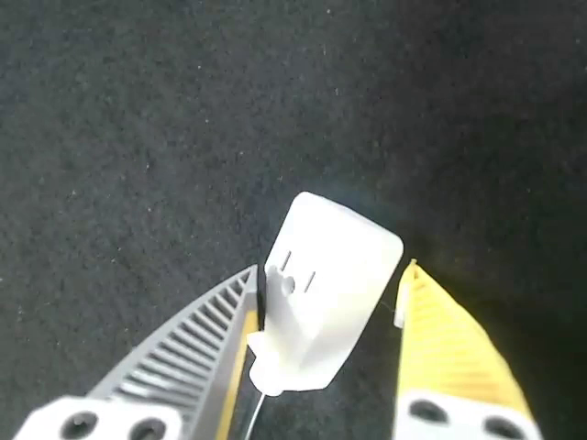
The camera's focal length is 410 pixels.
1. Which one's nearer, pixel column 348, row 38 or pixel column 549, row 275?
[a] pixel column 348, row 38 [b] pixel column 549, row 275
[b]
2. Tell which is farther away: pixel column 63, row 29 or pixel column 575, row 408.
[a] pixel column 63, row 29 [b] pixel column 575, row 408
[a]
3. What distance is pixel column 404, row 254 from the camera at?
[a] 68 mm [b] 143 mm
[b]
4. In terms of distance to the camera, which is greater: pixel column 153, row 184 or pixel column 512, row 122?
[a] pixel column 512, row 122 [b] pixel column 153, row 184
[b]
5. What's the as-the-crow-flies distance from pixel column 63, row 29 to pixel column 404, row 254?
[a] 305 mm [b] 176 mm
[b]
